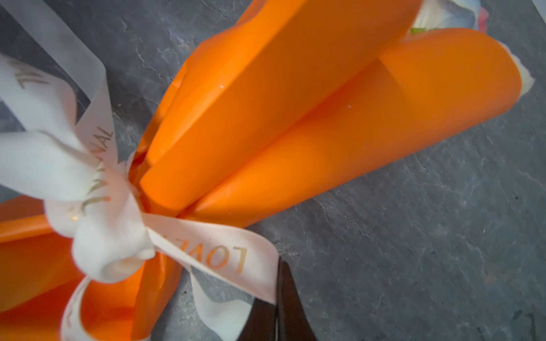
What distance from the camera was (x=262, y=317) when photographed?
0.203ft

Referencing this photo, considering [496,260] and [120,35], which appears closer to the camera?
[120,35]

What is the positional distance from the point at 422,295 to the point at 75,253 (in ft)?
0.897

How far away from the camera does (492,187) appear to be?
22.9 centimetres

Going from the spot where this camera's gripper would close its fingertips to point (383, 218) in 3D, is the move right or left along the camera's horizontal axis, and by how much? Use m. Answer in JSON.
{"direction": "right", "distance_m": 0.112}

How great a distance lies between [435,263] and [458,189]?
0.273 feet

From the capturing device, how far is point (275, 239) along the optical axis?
0.175m

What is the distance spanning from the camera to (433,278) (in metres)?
0.201

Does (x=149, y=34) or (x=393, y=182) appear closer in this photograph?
(x=149, y=34)

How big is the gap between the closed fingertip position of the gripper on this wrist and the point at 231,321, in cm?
8.8

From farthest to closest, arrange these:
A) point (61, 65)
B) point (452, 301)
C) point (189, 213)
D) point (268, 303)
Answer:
point (452, 301), point (61, 65), point (189, 213), point (268, 303)

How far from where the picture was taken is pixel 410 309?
19.2 centimetres

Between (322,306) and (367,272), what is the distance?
54 millimetres

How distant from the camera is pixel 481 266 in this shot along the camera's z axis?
0.214 metres

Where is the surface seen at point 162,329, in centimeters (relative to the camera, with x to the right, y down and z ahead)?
(-9.0, 12.2, 15.1)

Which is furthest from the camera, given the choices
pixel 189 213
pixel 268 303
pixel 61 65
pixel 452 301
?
pixel 452 301

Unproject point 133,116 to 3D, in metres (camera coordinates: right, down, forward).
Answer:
(-0.122, -0.038, 0.164)

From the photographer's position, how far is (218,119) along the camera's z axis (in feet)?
0.218

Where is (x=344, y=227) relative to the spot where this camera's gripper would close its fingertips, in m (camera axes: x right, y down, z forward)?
(0.068, 0.008, 0.094)

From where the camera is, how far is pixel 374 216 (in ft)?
0.642

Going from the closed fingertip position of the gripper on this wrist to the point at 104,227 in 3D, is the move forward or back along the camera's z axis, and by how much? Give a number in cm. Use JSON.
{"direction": "back", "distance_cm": 2.5}

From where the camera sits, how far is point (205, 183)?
8.5 centimetres

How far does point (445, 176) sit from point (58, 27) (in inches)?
15.68

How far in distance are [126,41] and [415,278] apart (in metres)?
0.350

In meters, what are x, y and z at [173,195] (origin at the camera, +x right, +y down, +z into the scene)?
(-0.046, 0.013, 0.086)

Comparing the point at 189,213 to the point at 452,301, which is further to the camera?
the point at 452,301

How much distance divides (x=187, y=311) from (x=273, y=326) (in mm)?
134
